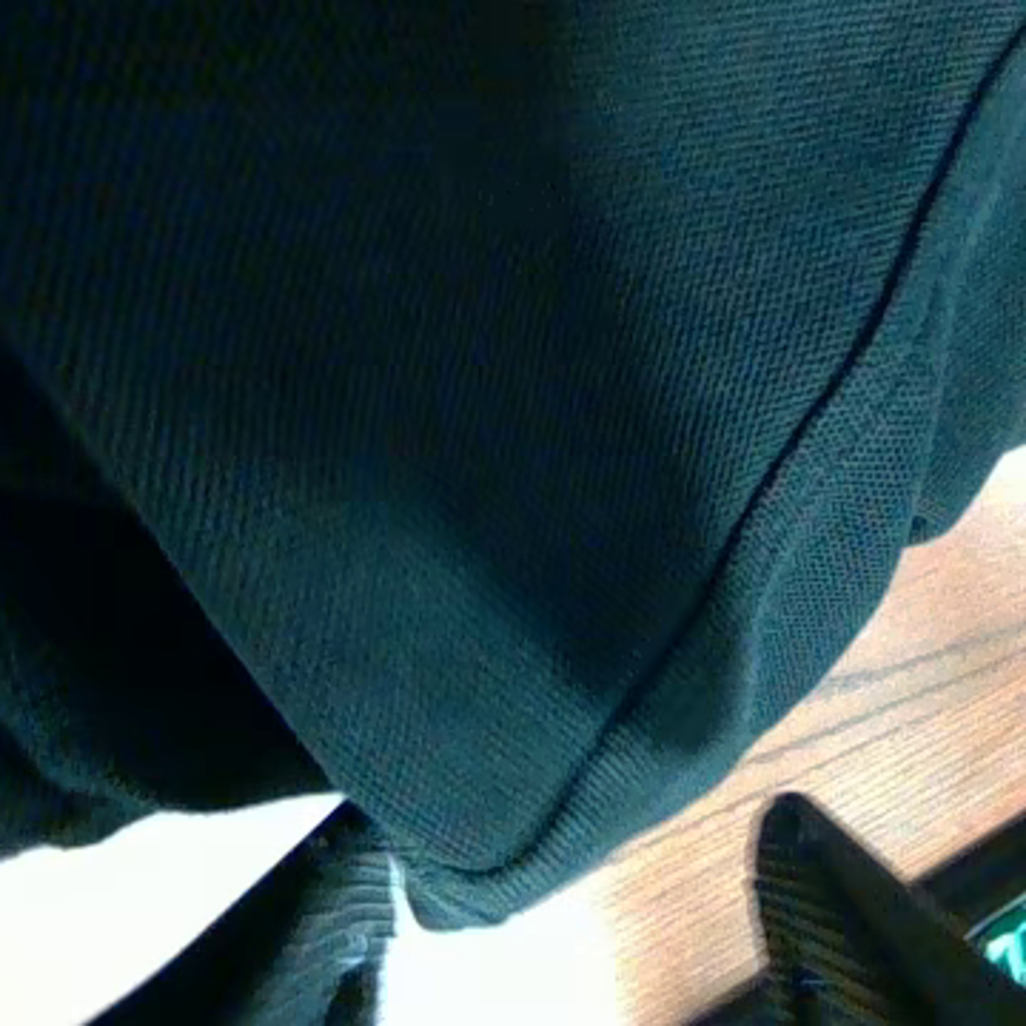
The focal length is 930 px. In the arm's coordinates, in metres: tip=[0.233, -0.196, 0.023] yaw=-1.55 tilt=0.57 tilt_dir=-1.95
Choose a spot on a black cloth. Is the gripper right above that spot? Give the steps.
Black cloth: at (337, 386)
Where the gripper would land: (539, 797)
Offset right in the picture ≈ -0.010 m
Offset up in the picture ≈ 0.047 m
Picture right, in the arm's axes = (cos(yaw), sin(yaw)) = (cos(-1.55), sin(-1.55)) = (0.021, -1.000)
Picture up, in the arm's axes = (-sin(yaw), cos(yaw)) = (1.000, 0.021)
Move = offset right × picture right + offset up × picture up = -0.010 × (0.021, -1.000) + 0.047 × (1.000, 0.021) = (0.047, 0.011) m
New position = tip + move = (0.233, -0.196) + (0.047, 0.011) = (0.280, -0.185) m
Length of the move = √(0.047² + 0.011²) = 0.048 m
Lined up (within 0.02 m)? 0.048 ≥ 0.02, so no
